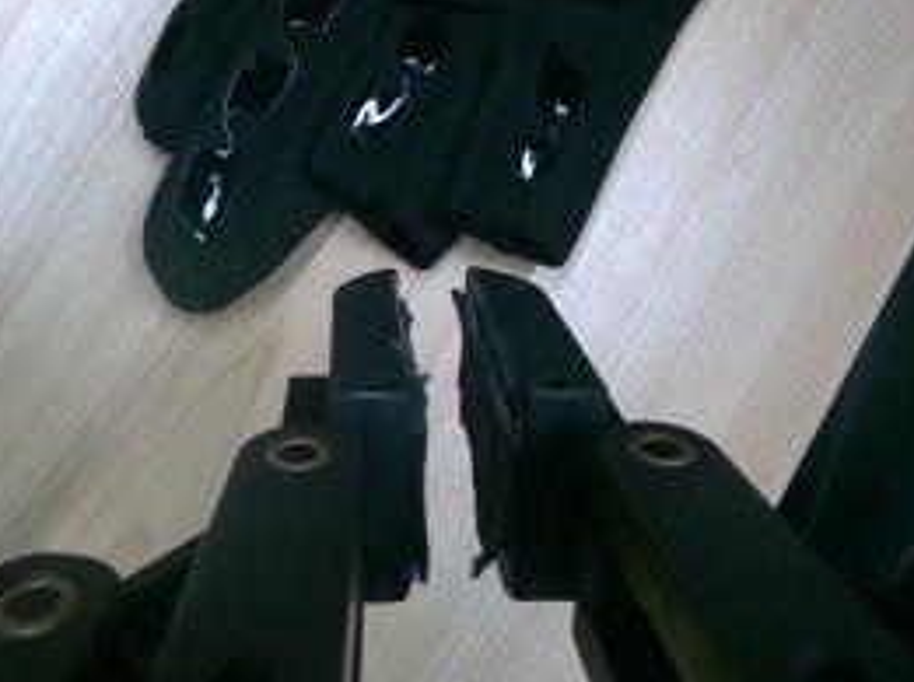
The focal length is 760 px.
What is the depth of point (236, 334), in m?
0.165
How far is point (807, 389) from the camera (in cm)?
18.7
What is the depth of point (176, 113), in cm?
15.9
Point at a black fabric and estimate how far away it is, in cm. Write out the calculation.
Pixel: (400, 75)
Edges: (141, 120), (628, 120)
Apparent span = 628 - 141 = 487 px
True span: about 10.5 cm
Distance from the camera = focal length * true span / apparent span = 760 * 10.5 / 487 = 16.4 cm
